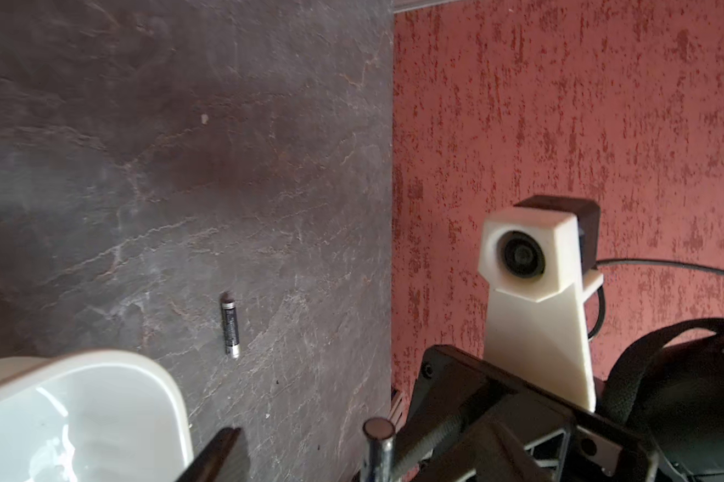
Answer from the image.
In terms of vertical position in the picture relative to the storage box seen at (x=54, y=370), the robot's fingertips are further down.
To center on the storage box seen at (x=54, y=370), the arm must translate left.
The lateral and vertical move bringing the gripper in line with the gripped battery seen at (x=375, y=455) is 4 mm right and 10 mm down.
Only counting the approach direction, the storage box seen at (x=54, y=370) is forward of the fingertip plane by 26 mm.
